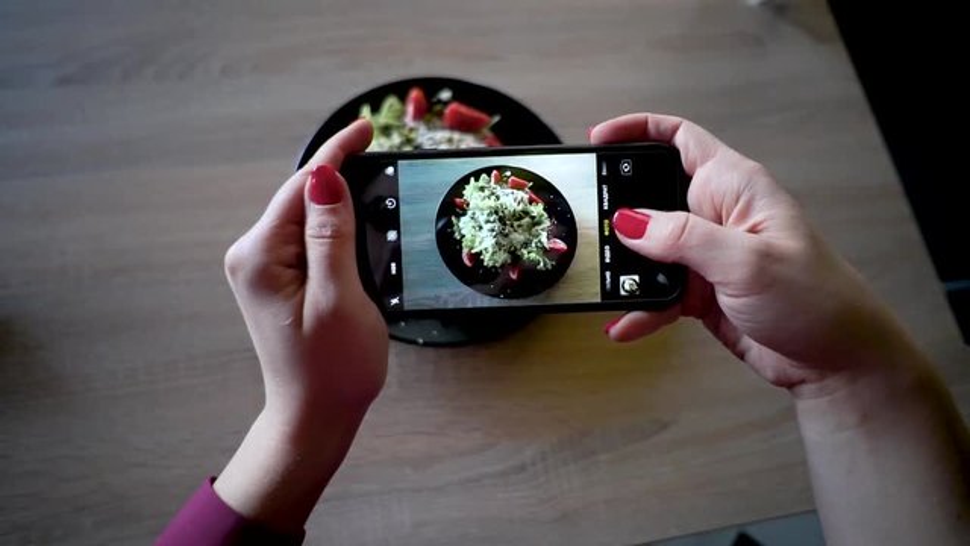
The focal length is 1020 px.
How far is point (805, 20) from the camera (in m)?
0.600
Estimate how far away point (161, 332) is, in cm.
50.7
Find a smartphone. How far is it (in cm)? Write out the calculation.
Pixel: (511, 228)
Edges: (356, 231), (684, 207)
Size in the image = √((684 - 356)² + (231 - 207)²) = 329 px
Actual size ≈ 14.9 cm
Depth = focal length × actual size / size in the image = 1020 × 14.9 / 329 = 46.2 cm
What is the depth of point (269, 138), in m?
0.539
